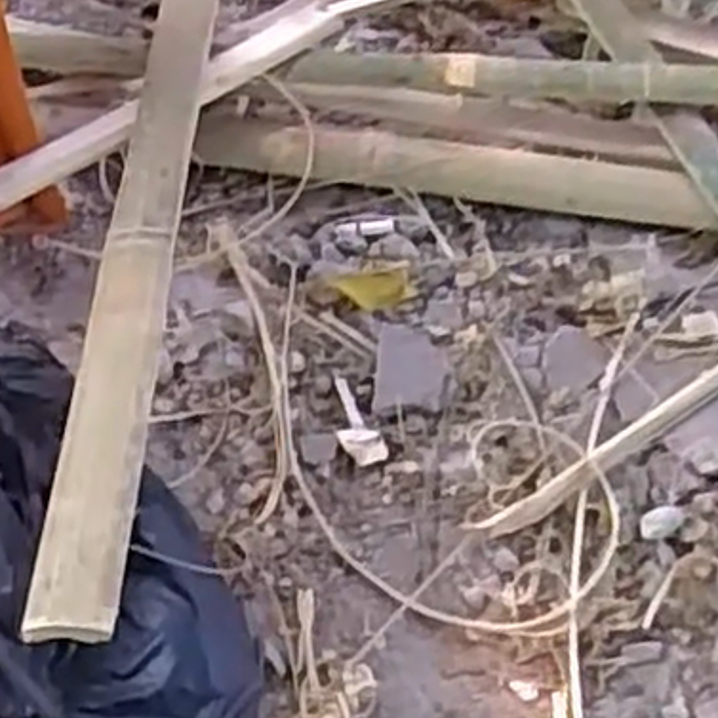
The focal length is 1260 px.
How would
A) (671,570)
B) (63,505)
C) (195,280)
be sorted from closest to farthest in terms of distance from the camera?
(63,505)
(671,570)
(195,280)

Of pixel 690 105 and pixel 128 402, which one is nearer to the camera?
pixel 128 402

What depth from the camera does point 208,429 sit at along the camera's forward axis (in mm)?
670

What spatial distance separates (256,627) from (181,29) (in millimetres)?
404

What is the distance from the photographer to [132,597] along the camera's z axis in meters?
0.59

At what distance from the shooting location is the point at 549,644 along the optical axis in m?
0.61

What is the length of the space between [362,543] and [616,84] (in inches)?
12.79

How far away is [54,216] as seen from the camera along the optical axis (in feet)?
2.51

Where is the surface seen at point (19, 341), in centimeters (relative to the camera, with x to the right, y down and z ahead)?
(-18.1, -0.9, 65.7)

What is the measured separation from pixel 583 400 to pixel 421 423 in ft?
0.28

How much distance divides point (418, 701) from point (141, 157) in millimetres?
325

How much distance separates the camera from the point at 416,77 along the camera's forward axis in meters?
0.77

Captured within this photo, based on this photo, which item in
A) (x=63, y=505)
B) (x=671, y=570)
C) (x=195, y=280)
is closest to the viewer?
(x=63, y=505)

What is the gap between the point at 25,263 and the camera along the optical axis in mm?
752

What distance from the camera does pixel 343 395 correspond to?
0.68 meters

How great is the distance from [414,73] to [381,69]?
0.02m

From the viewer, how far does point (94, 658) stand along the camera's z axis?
56.9 centimetres

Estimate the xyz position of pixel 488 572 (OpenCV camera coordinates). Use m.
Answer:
(0.062, 0.103, 0.622)

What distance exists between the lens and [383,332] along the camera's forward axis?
70.6 cm

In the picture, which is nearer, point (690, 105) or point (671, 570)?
point (671, 570)

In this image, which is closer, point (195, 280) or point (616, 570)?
point (616, 570)

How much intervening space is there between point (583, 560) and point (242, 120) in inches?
14.00

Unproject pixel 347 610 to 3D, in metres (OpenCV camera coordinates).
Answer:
(-0.006, 0.121, 0.613)
